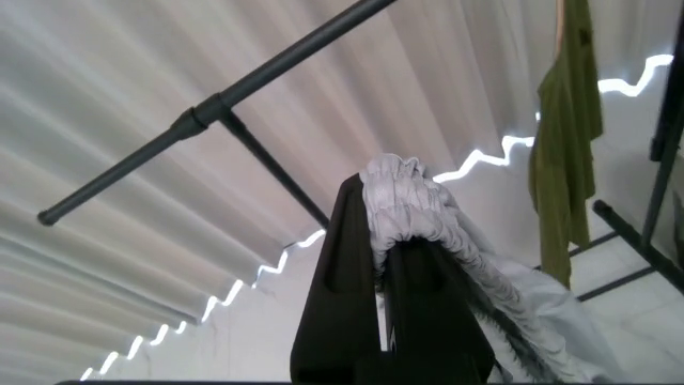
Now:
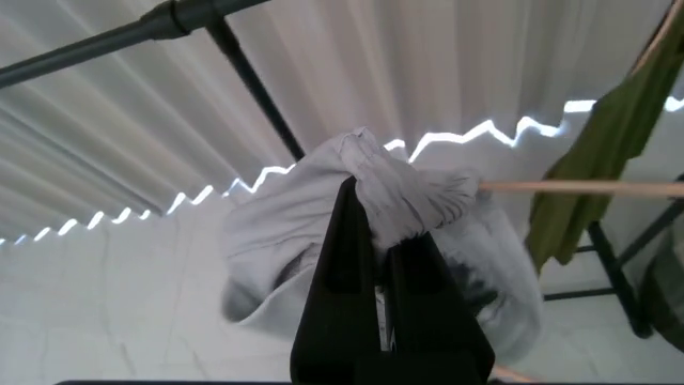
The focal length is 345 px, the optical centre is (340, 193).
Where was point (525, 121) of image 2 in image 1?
[507, 140]
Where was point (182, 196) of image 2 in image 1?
[213, 299]
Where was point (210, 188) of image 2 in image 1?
[239, 283]
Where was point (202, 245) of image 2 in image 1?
[242, 342]
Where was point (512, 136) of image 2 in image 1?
[503, 156]
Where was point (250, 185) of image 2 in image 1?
[275, 267]
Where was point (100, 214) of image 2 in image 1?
[139, 339]
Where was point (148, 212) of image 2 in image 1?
[183, 324]
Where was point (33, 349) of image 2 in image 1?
out of view
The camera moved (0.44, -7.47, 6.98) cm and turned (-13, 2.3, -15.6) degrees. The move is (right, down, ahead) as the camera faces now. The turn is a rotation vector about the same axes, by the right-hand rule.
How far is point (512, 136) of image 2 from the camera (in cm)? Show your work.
Match in image 1: (503, 156)
Lens distortion: small
Without the rotation = (503, 156) rotated by (13, -2.3, 15.6) degrees = (507, 121)
Shift in y = 121 - 136 = -15 px
Pixels from centre = 121 - 193 = -72 px
Depth = (focal length * move down - pixels from centre * move ahead) / shift = (345 * (-7.47) - (-72) * 6.98) / (-15) = (-2577.15 - (-502.56)) / (-15) = -2074.59 / (-15) = 138.3 cm
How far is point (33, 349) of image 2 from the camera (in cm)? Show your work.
Match in image 1: out of view, so can't triangulate
Depth: about 159.1 cm
